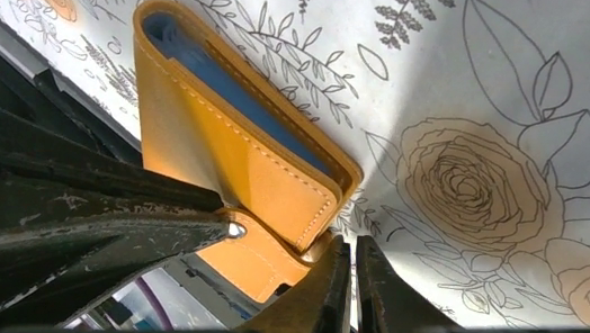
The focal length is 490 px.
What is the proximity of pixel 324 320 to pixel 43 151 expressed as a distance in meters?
0.079

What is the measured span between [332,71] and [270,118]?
0.028m

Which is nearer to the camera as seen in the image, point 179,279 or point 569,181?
point 569,181

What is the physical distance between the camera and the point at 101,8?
179 mm

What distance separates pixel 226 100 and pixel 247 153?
15 mm

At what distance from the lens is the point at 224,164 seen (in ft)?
0.484

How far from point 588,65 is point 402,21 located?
0.035m

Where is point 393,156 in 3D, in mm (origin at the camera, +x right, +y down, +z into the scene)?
(24, -2, 118)

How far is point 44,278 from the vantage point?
13.0 cm

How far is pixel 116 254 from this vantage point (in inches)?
5.63

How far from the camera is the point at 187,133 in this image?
5.88 inches

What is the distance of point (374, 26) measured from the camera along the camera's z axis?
98 mm

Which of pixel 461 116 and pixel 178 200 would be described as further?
pixel 178 200

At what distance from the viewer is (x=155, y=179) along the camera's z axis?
143 millimetres

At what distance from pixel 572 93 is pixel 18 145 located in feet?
0.381

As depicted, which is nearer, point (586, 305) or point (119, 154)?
point (586, 305)

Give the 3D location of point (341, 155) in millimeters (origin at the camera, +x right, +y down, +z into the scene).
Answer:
(13, -3, 129)

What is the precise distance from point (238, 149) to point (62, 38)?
5.14 inches

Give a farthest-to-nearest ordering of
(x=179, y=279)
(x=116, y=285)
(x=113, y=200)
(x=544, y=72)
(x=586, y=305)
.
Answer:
1. (x=179, y=279)
2. (x=116, y=285)
3. (x=113, y=200)
4. (x=586, y=305)
5. (x=544, y=72)

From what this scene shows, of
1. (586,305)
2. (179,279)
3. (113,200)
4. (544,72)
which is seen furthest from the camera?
(179,279)

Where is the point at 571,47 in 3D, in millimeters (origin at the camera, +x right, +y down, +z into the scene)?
(43, -19, 72)

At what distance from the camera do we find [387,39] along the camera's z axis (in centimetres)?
9.7

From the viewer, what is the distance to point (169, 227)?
0.465 feet
